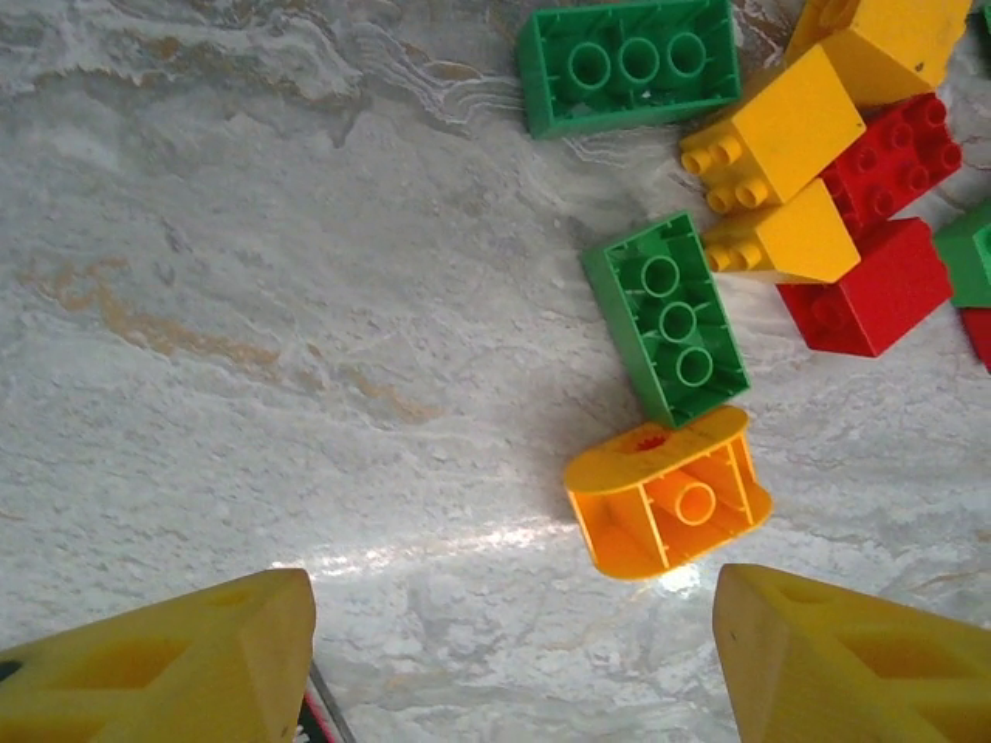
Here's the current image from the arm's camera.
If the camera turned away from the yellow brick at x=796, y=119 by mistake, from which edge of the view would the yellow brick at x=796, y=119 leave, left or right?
Right
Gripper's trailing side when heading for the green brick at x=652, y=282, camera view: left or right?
Left
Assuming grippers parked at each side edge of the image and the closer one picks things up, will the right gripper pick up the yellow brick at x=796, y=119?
Yes
